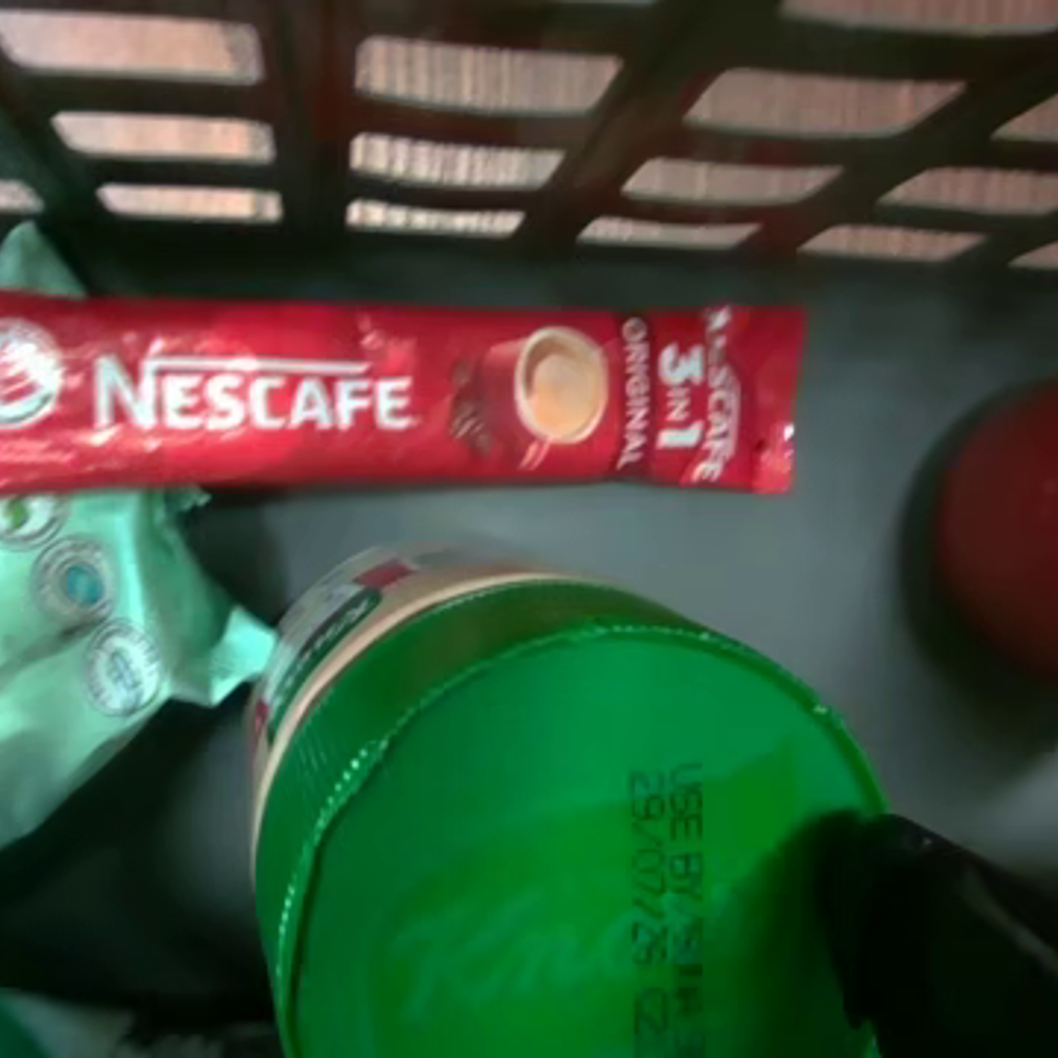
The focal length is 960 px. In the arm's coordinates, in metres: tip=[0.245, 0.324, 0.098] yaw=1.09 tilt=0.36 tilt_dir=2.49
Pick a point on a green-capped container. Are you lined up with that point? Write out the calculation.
Green-capped container: pixel (551, 774)
Where the gripper would land: (389, 867)
Gap right in the picture ~ 0.015 m
Gap up in the picture ~ 0.011 m
Picture right, in the arm's axes = (cos(yaw), sin(yaw)) = (cos(1.09), sin(1.09)) = (0.462, 0.887)
Picture up, in the arm's axes = (-sin(yaw), cos(yaw)) = (-0.887, 0.462)
Move = gap right * picture right + gap up * picture up = 0.015 * (0.462, 0.887) + 0.011 * (-0.887, 0.462) = (-0.003, 0.018) m
Target = tip + move = (0.245, 0.324) + (-0.003, 0.018) = (0.242, 0.342) m
Length of the move = sqrt((-0.003)**2 + 0.018**2) = 0.018 m
Lined up (within 0.02 m)? 0.018 < 0.02, so yes
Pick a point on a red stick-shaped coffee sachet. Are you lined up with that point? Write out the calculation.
Red stick-shaped coffee sachet: pixel (22, 392)
Where the gripper would land: (389, 867)
Gap right in the picture ~ -0.049 m
Gap up in the picture ~ 0.049 m
Picture right, in the arm's axes = (cos(yaw), sin(yaw)) = (cos(1.09), sin(1.09)) = (0.462, 0.887)
Picture up, in the arm's axes = (-sin(yaw), cos(yaw)) = (-0.887, 0.462)
Move = gap right * picture right + gap up * picture up = -0.049 * (0.462, 0.887) + 0.049 * (-0.887, 0.462) = (-0.066, -0.021) m
Target = tip + move = (0.245, 0.324) + (-0.066, -0.021) = (0.179, 0.303) m
Length of the move = sqrt((-0.066)**2 + (-0.021)**2) = 0.069 m
Lined up (within 0.02 m)? 0.069 >= 0.02, so no
